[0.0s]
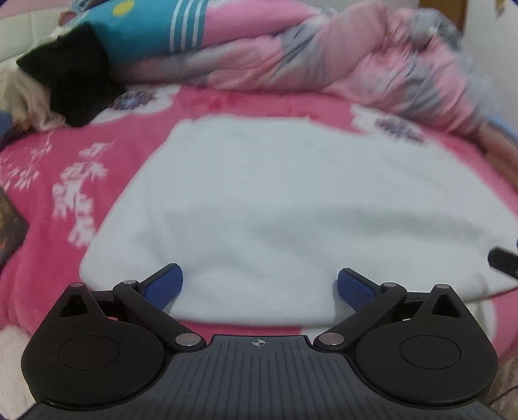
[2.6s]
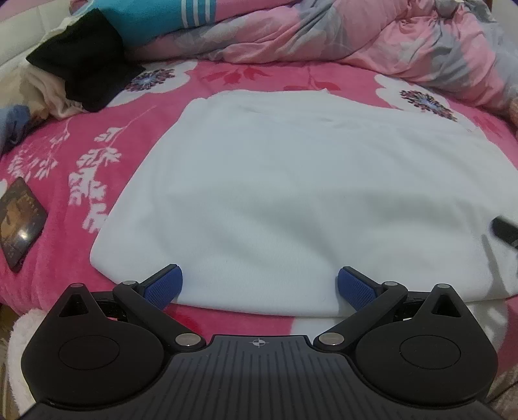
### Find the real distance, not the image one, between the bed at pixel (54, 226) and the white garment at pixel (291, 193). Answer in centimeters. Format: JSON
{"value_cm": 21.3}

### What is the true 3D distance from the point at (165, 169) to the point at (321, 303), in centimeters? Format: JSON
{"value_cm": 15.5}

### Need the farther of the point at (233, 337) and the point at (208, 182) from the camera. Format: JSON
{"value": "point at (208, 182)"}

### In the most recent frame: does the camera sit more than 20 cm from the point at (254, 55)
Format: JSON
{"value": true}

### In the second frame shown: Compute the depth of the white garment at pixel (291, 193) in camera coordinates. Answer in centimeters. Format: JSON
{"value_cm": 16.7}

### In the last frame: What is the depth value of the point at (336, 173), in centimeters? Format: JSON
{"value_cm": 18.1}

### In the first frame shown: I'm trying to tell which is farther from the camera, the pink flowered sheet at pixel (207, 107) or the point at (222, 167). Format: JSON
{"value": "pink flowered sheet at pixel (207, 107)"}

